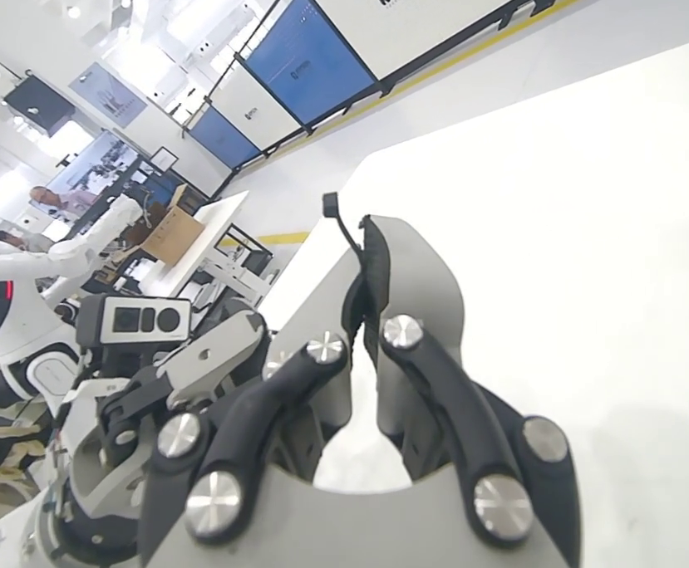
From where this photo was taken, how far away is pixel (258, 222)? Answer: 347.8 centimetres
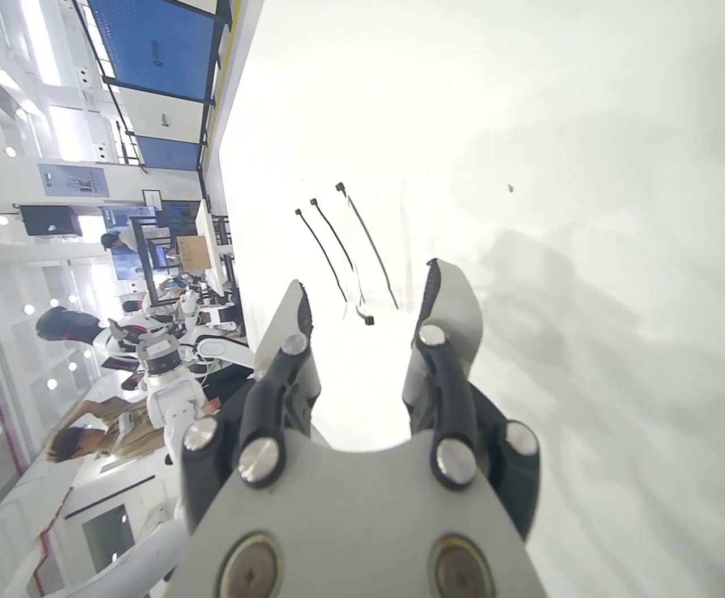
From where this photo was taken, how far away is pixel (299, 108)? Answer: 27.6 centimetres
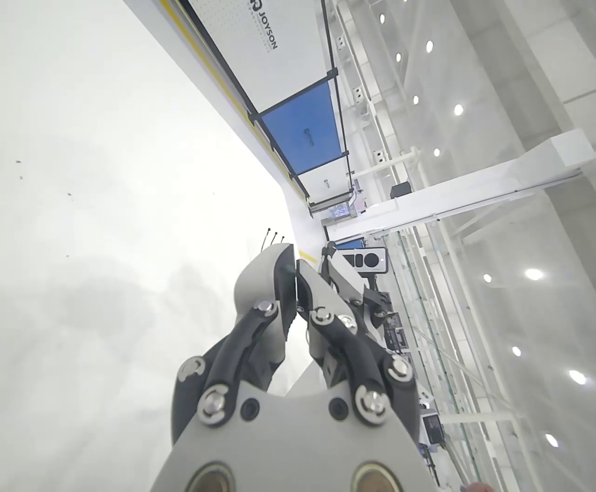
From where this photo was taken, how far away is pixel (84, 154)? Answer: 18.0 centimetres
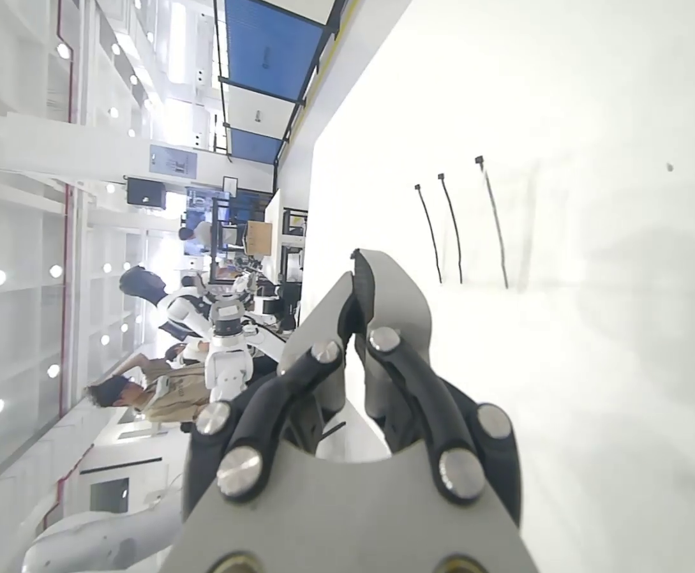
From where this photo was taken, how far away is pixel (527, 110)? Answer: 20.4 centimetres
